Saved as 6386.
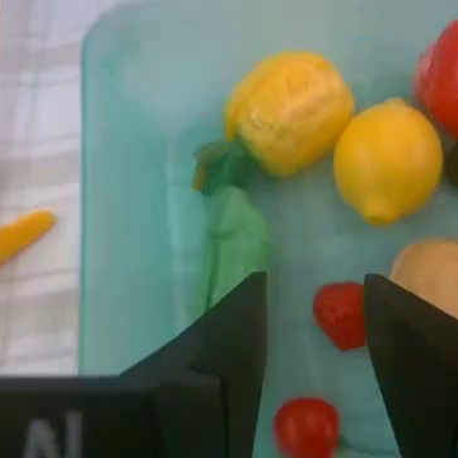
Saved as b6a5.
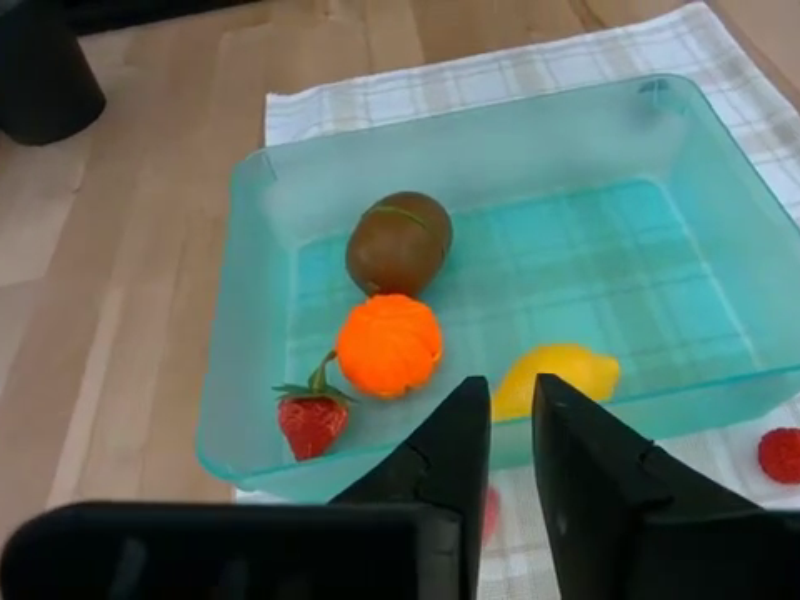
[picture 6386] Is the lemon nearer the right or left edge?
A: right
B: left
A
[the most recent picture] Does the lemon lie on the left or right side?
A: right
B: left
A
